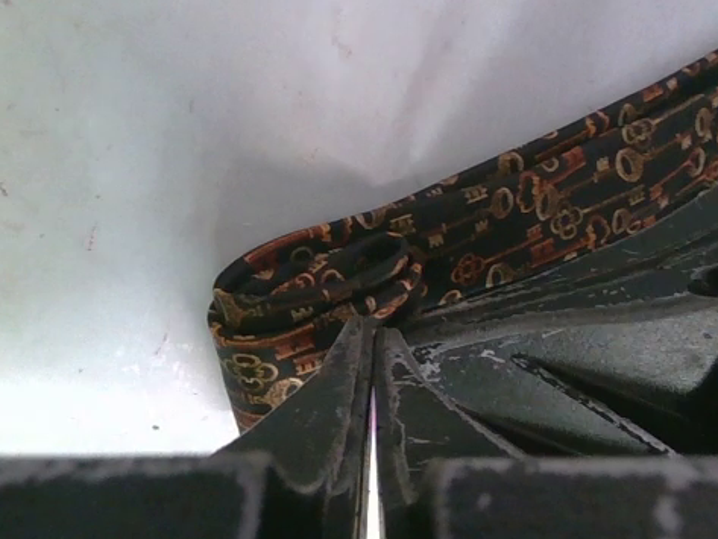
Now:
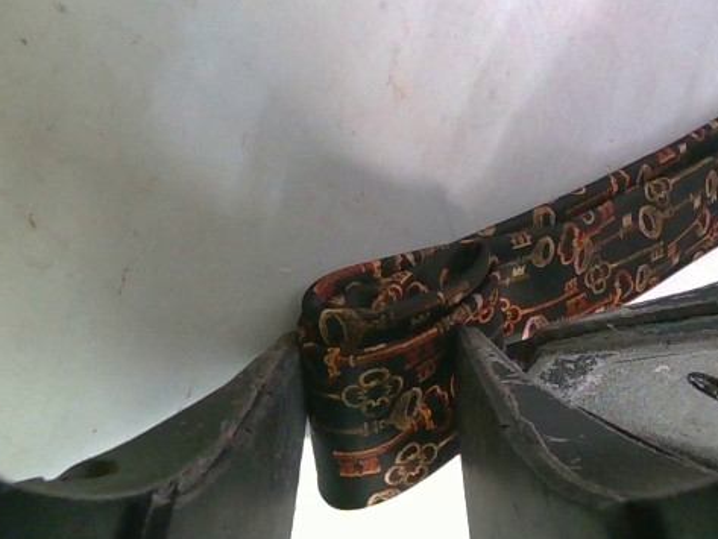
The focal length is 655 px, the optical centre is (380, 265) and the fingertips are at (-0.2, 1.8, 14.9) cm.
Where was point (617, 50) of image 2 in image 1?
out of view
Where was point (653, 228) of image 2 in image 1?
[632, 171]
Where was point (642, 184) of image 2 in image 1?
[622, 126]
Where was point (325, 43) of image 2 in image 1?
[263, 10]
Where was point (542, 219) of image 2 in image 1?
[509, 165]
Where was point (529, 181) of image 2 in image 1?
[495, 129]
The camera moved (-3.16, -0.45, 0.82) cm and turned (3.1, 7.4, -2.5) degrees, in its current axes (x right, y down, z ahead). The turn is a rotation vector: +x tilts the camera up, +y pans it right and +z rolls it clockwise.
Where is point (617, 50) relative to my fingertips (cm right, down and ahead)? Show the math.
Same point in image 1: out of view, so can't triangulate
Depth by eye ≈ 19.5 cm
Right of the camera = (x − centre x) × depth / focal length = (617 − 380) × 19.5 / 655 = 7.1 cm
Down from the camera = (y − centre y) × depth / focal length = (50 − 265) × 19.5 / 655 = -6.4 cm
From the fingertips = (right, down, depth) − fingertips = (7.1, -6.4, 19.5) − (-0.2, 1.8, 14.9) = (7.3, -8.2, 4.6) cm
Would the fingertips close on that exact spot? no
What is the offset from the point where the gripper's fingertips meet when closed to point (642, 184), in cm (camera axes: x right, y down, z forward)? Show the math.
Same point in image 1: (622, 126)
Lens distortion: small
Corrected for the turn = (622, 126) rotated by (-3.1, -7.4, 2.5) degrees = (533, 176)
Disparity in x = 533 − 642 = -109 px
Pixels from centre = 533 − 380 = 153 px
Depth = (focal length × move right − pixels from centre × move ahead) / disparity = (655 × (-3.16) − 153 × 0.82) / (-109) = (-2069.8 − 125.46) / (-109) = -2195.26 / (-109) = 20.1 cm
Right of the camera = (x − centre x) × depth / focal length = (642 − 380) × 20.1 / 655 = 8.0 cm
Down from the camera = (y − centre y) × depth / focal length = (184 − 265) × 20.1 / 655 = -2.5 cm
From the fingertips = (right, down, depth) − fingertips = (8.0, -2.5, 20.1) − (-0.2, 1.8, 14.9) = (8.2, -4.3, 5.2) cm
Would the fingertips close on that exact spot? no
